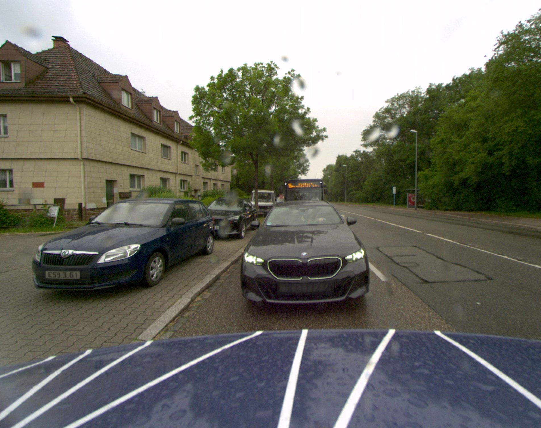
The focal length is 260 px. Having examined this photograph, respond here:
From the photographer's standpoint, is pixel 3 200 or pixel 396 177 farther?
pixel 396 177

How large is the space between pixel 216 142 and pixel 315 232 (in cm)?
1080

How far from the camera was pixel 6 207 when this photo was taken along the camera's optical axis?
14.8 meters

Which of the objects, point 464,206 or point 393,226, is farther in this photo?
point 464,206

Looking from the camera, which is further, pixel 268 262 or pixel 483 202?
pixel 483 202

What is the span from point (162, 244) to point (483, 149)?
25.7m

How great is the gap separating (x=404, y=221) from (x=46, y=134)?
65.5 ft

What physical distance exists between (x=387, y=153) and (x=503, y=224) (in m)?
32.3

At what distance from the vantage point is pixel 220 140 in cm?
1375

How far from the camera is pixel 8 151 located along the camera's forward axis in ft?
47.3

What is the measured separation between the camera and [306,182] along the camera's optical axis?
15700 mm

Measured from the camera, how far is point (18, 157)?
47.1 ft

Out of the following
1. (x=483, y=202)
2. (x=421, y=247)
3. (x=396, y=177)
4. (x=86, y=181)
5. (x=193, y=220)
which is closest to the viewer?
(x=193, y=220)

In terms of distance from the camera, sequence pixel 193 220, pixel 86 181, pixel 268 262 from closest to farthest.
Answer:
pixel 268 262
pixel 193 220
pixel 86 181

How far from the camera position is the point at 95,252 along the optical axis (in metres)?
4.18

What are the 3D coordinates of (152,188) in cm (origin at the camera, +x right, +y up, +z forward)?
(-750, 171, 1807)

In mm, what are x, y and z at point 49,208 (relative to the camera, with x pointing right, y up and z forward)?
(-10788, 325, 14612)

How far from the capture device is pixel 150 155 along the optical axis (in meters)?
19.7

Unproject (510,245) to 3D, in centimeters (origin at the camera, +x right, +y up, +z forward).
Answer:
(778, -104, 737)

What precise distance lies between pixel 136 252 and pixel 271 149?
11666 mm

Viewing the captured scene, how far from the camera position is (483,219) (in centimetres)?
1717

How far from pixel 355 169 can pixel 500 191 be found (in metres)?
47.0

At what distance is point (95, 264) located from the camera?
399 cm
